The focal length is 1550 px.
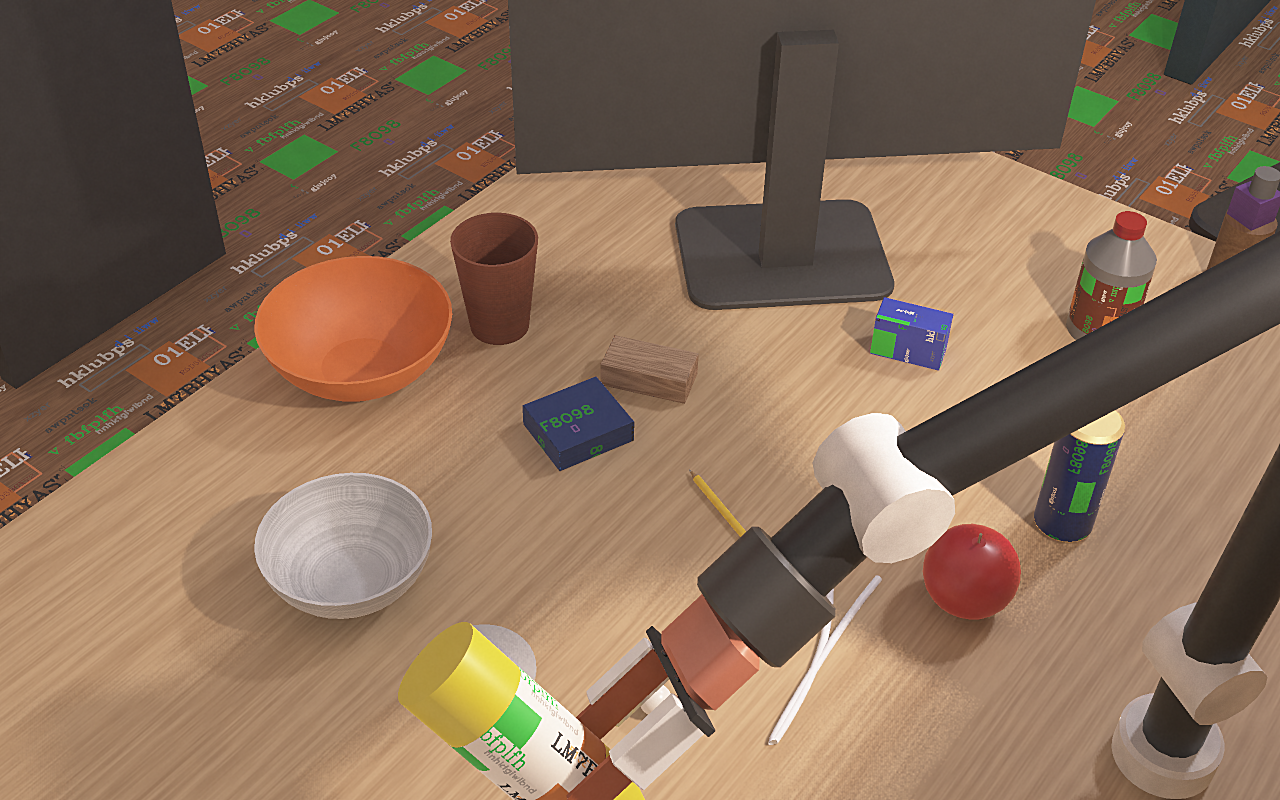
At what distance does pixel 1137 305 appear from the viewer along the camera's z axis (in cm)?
155.0

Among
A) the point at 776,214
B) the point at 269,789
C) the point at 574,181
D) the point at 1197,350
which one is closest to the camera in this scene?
the point at 1197,350

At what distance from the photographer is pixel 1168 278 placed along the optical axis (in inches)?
65.74

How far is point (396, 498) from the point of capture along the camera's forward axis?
1.367 meters

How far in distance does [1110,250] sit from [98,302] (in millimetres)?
1772

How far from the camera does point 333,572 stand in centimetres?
135.4

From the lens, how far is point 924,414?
1513mm

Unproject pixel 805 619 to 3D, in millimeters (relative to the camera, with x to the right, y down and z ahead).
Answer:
(96, 127, 900)

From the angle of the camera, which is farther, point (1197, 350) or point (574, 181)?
point (574, 181)

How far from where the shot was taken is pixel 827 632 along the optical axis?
131.2cm

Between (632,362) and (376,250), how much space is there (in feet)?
4.719

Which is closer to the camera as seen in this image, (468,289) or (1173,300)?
(1173,300)

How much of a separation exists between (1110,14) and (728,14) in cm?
231.3

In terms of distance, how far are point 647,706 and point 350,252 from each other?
177.1 cm

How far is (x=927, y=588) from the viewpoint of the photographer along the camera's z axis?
4.333ft

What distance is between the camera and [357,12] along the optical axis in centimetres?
346.2

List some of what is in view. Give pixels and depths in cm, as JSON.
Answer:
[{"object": "can", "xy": [1078, 479], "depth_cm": 133.6}, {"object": "bottle", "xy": [1112, 275], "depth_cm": 152.0}]

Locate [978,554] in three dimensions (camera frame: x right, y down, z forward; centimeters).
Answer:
(28.1, 12.8, 128.8)
